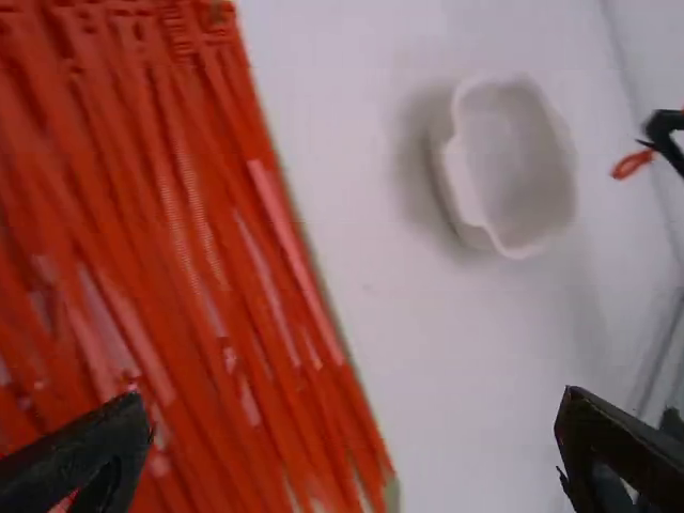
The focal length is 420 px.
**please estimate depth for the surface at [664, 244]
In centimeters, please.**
It's 78.9 cm away.

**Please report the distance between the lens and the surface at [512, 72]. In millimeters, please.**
The surface at [512, 72] sits about 456 mm away.

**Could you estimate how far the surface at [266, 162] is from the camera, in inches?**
Looks like 8.2 in.

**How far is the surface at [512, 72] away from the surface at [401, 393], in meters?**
Straight line: 0.379 m.

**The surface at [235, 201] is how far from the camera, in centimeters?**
Maybe 19.7 cm.

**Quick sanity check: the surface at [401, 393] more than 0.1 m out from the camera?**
yes

